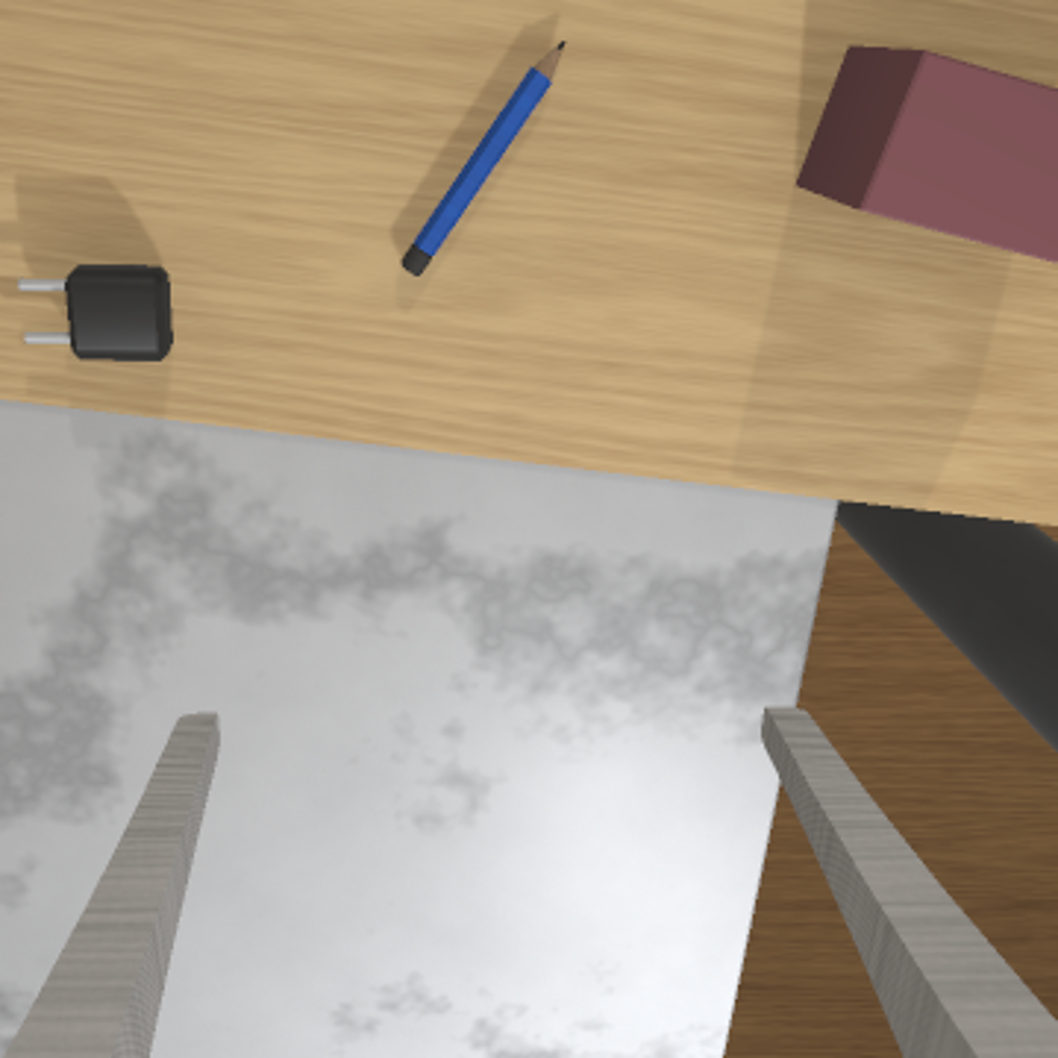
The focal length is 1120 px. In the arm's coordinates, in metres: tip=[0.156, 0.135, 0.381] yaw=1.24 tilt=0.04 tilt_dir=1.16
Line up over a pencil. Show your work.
Pencil: at (483, 163)
Spot straight below the gripper: (396, 237)
Gap right in the picture ≈ 0.030 m
Gap up in the picture ≈ 0.025 m
Picture right, in the arm's axes = (cos(yaw), sin(yaw)) = (cos(1.24), sin(1.24)) = (0.325, 0.946)
Picture up, in the arm's axes = (-sin(yaw), cos(yaw)) = (-0.946, 0.325)
Move = gap right × picture right + gap up × picture up = 0.030 × (0.325, 0.946) + 0.025 × (-0.946, 0.325) = (-0.014, 0.037) m
Goal = tip + move = (0.156, 0.135) + (-0.014, 0.037) = (0.142, 0.172) m
Distance to move = √((-0.014)² + 0.037²) = 0.040 m
Already lined up (within 0.02 m)? 0.040 ≥ 0.02, so no
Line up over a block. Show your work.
Block: at (974, 151)
Spot straight below the gripper: (396, 237)
Gap right in the picture ≈ 0.174 m
Gap up in the picture ≈ 0.031 m
Picture right, in the arm's axes = (cos(yaw), sin(yaw)) = (cos(1.24), sin(1.24)) = (0.325, 0.946)
Picture up, in the arm's axes = (-sin(yaw), cos(yaw)) = (-0.946, 0.325)
Move = gap right × picture right + gap up × picture up = 0.174 × (0.325, 0.946) + 0.031 × (-0.946, 0.325) = (0.027, 0.175) m
Goal = tip + move = (0.156, 0.135) + (0.027, 0.175) = (0.183, 0.310) m
Distance to move = √(0.027² + 0.175²) = 0.177 m
Already lined up (within 0.02 m)? 0.177 ≥ 0.02, so no
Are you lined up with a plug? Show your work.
Plug: at (113, 312)
Spot straight below the gripper: (396, 237)
Gap right in the picture ≈ -0.099 m
Gap up in the picture ≈ -0.019 m
Picture right, in the arm's axes = (cos(yaw), sin(yaw)) = (cos(1.24), sin(1.24)) = (0.325, 0.946)
Picture up, in the arm's axes = (-sin(yaw), cos(yaw)) = (-0.946, 0.325)
Move = gap right × picture right + gap up × picture up = -0.099 × (0.325, 0.946) + (-0.019) × (-0.946, 0.325) = (-0.014, -0.100) m
Goal = tip + move = (0.156, 0.135) + (-0.014, -0.100) = (0.142, 0.035) m
Distance to move = √((-0.014)² + (-0.100)²) = 0.101 m
Lined up (within 0.02 m)? 0.101 ≥ 0.02, so no
